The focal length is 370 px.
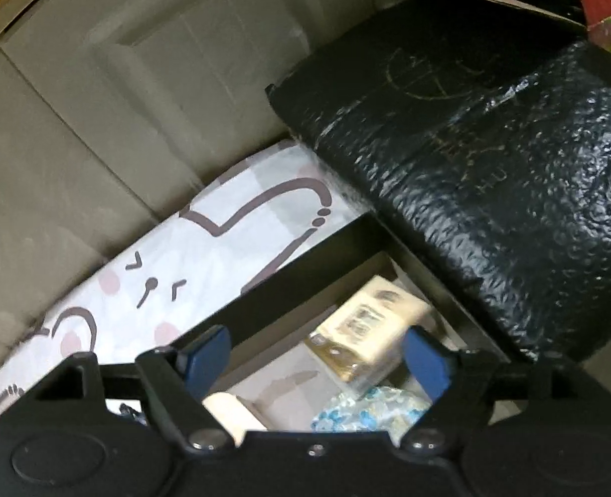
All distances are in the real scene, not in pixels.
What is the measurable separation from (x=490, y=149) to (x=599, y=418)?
192 millimetres

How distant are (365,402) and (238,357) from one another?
111mm

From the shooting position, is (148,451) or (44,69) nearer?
(148,451)

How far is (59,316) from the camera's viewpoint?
1.357ft

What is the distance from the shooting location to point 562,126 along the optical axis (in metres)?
0.187

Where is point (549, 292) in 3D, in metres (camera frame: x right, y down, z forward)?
(0.124, 0.023, 0.158)

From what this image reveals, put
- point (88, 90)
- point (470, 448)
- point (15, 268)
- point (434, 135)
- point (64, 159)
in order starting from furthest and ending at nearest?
point (15, 268) → point (64, 159) → point (88, 90) → point (434, 135) → point (470, 448)

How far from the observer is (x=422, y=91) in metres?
0.250

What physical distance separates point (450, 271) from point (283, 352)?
14.3 cm

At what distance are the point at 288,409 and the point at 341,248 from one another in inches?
4.83

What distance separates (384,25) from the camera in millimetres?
320

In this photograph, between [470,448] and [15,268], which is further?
[15,268]

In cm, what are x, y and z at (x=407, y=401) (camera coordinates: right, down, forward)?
(5.8, 8.7, 19.2)

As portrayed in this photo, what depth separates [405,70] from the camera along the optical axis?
0.881 feet

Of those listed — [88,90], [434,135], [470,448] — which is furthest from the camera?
[88,90]

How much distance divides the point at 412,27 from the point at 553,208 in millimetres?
231

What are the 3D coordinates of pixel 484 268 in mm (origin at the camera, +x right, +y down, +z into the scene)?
(95, 11, 180)

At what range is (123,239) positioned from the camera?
423 millimetres

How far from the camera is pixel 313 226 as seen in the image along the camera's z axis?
0.341 m

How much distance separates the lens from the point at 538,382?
0.227 feet

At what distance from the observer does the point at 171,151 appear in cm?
38.0

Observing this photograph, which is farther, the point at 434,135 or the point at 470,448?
the point at 434,135

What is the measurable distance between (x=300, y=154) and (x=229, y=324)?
218 millimetres
